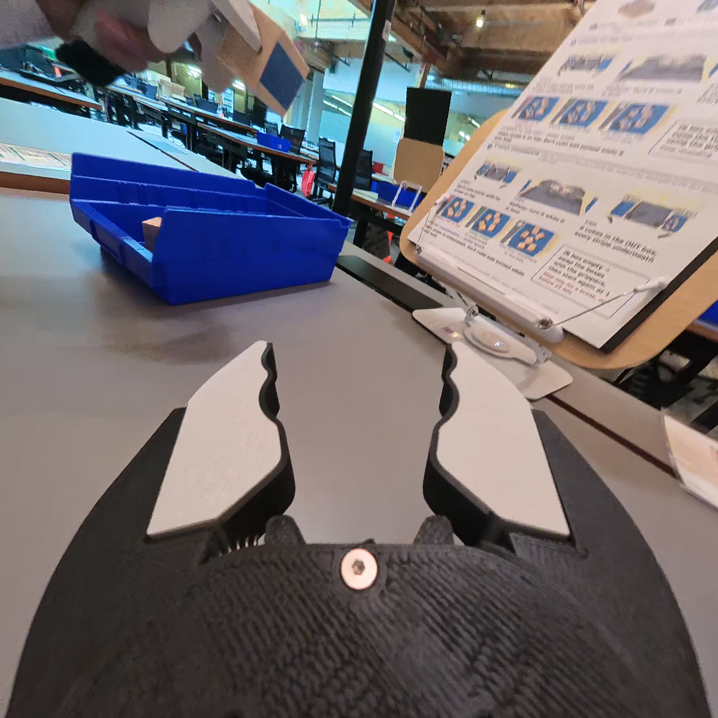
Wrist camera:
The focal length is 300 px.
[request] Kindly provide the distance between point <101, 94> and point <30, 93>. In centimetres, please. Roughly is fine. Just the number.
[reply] 332
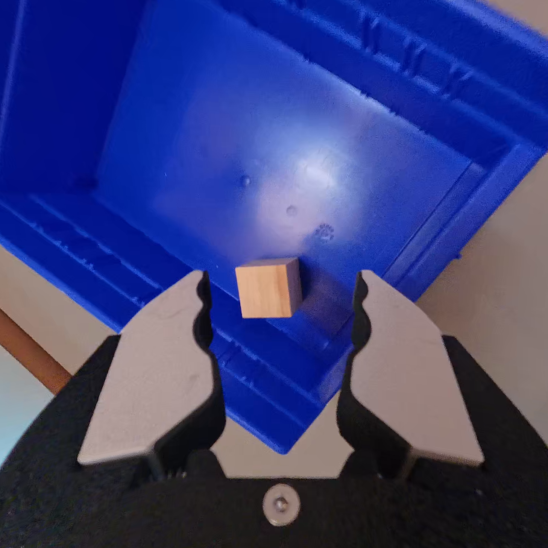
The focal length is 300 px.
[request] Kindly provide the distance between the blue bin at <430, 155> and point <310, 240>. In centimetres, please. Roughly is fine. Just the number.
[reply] 10
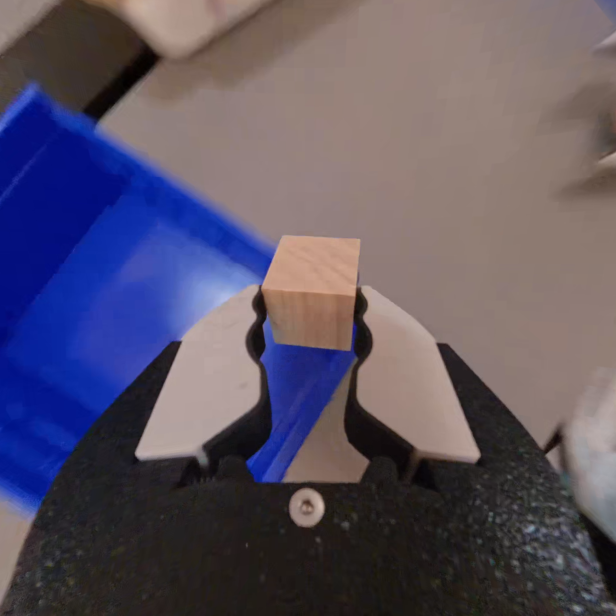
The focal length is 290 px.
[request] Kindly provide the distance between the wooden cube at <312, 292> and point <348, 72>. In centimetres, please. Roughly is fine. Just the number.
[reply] 33
